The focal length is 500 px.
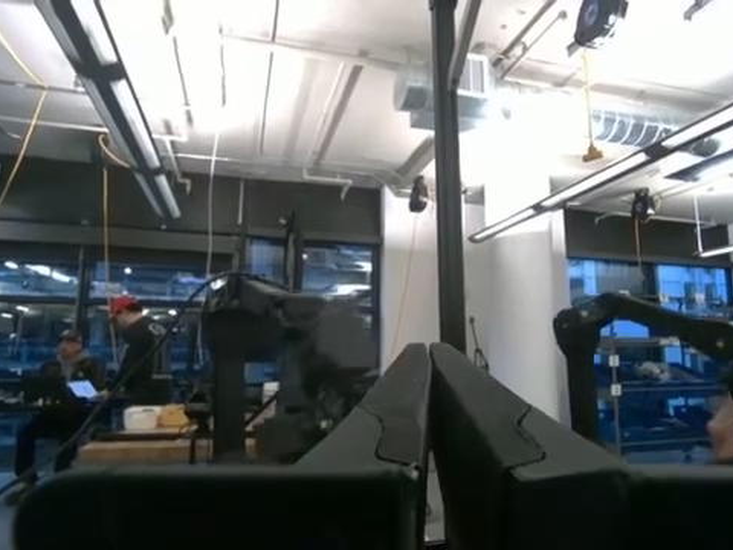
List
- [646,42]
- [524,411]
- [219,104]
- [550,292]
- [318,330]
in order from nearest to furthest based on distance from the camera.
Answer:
[524,411]
[318,330]
[646,42]
[219,104]
[550,292]

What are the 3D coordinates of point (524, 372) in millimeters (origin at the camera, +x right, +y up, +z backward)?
(1386, -849, -4260)

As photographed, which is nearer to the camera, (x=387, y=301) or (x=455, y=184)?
(x=455, y=184)

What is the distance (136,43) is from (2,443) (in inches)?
119.83

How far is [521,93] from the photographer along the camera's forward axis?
3.127m

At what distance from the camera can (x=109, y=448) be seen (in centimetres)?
172.8

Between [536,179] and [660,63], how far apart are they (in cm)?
124.0

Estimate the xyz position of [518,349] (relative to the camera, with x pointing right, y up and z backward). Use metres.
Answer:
(1.356, -0.661, -4.343)

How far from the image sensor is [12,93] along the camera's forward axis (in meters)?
3.552

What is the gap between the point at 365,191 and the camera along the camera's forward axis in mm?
4883

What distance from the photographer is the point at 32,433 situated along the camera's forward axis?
3.695m

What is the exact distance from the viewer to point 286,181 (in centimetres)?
471.8

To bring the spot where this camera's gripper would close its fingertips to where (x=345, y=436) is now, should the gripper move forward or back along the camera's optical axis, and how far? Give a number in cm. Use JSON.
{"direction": "back", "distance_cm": 4.4}

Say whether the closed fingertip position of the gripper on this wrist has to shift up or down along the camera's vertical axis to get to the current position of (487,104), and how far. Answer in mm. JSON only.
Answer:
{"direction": "up", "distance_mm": 1046}

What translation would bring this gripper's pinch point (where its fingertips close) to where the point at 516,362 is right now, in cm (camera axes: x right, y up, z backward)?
(132.4, -76.1, -422.2)

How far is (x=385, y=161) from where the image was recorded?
443.9 cm

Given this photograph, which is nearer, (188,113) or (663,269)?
(188,113)

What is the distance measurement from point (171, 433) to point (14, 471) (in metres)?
2.648

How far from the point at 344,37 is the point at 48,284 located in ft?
10.008

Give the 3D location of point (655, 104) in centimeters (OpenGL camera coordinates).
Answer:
(200.8, 118.1, -332.5)

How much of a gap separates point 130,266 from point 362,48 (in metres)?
2.627

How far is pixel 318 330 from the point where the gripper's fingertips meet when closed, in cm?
37.5

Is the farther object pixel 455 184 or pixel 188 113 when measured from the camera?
pixel 188 113

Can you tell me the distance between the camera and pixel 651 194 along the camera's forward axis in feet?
15.845

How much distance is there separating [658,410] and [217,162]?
473.1 centimetres

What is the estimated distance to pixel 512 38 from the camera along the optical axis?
2960mm

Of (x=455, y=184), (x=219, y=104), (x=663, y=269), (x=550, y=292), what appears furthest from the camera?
(x=663, y=269)
